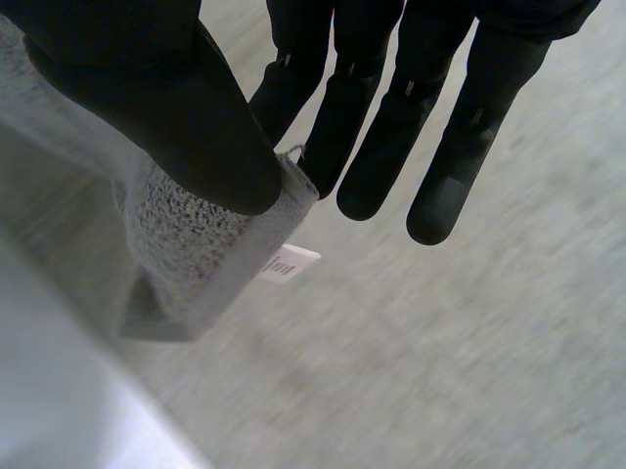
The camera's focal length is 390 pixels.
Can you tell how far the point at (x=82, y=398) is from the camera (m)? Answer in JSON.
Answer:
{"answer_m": 0.410}
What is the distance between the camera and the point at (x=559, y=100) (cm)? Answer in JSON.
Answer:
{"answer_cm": 49.1}
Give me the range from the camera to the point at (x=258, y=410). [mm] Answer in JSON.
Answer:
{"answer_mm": 490}
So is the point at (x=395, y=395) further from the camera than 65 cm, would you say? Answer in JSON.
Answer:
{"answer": false}
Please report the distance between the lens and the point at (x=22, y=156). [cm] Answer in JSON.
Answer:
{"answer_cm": 53.7}
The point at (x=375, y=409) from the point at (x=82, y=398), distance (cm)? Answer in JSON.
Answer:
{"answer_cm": 33.6}
